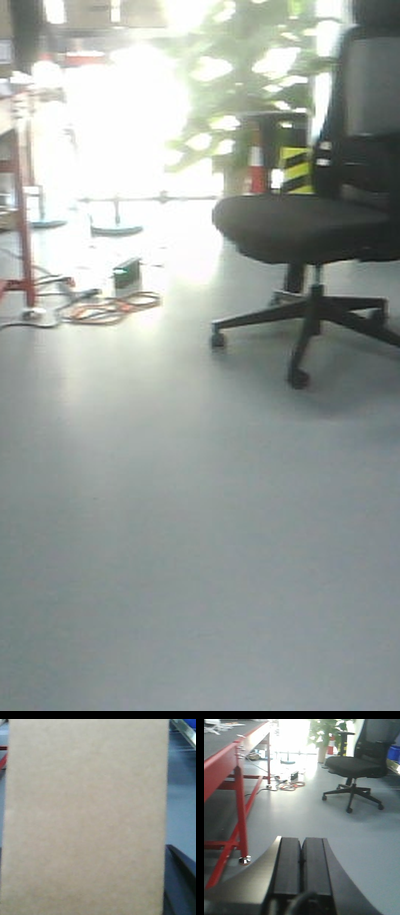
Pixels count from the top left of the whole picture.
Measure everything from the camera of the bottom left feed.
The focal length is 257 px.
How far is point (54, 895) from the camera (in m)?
0.075
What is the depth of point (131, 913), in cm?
7.6
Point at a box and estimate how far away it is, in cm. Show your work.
Position in the image: (86, 780)
Endpoints: (5, 798), (165, 803)
Apparent size = sqrt((165 - 5)**2 + (803 - 798)**2) = 160 px
Real size ~ 4.7 cm
Depth = focal length * real size / apparent size = 257 * 4.7 / 160 = 7.5 cm
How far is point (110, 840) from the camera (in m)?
0.075
